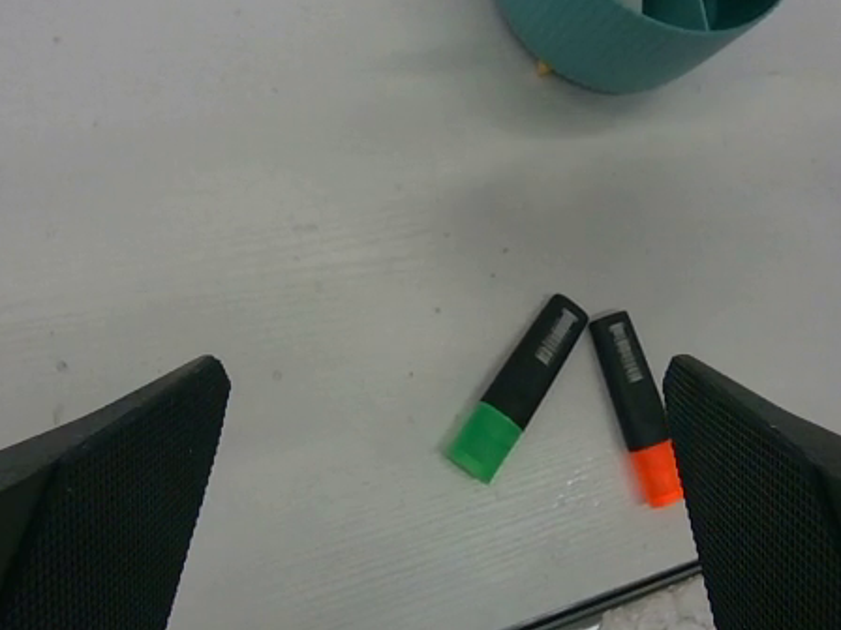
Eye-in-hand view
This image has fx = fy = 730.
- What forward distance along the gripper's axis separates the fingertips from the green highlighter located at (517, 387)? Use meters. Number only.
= 0.126
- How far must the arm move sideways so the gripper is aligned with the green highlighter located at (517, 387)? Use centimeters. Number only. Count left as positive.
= -2.9
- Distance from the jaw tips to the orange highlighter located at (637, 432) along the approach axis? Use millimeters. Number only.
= 118
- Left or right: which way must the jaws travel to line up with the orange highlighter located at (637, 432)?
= right
